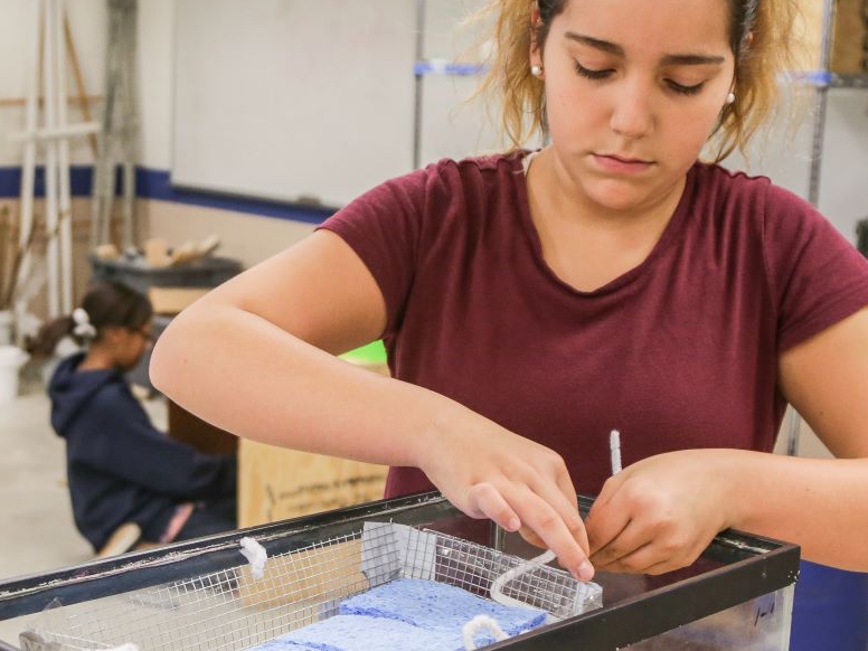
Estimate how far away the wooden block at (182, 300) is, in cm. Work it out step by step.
Opposite edges: (149, 289), (211, 290)
True size ≈ 24.4 cm
Apparent size = √((211 - 149)² + (290 - 289)²) = 62 px
Focal length ≈ 1510 px
Distance = focal length × true size / apparent size = 1510 × 24.4 / 62 = 594.3 cm
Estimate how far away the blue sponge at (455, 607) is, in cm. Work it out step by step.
Opposite edges: (360, 592), (544, 622)
True size ≈ 12.1 cm
Apparent size = √((544 - 360)² + (622 - 592)²) = 186 px
Distance = focal length × true size / apparent size = 1510 × 12.1 / 186 = 98.2 cm
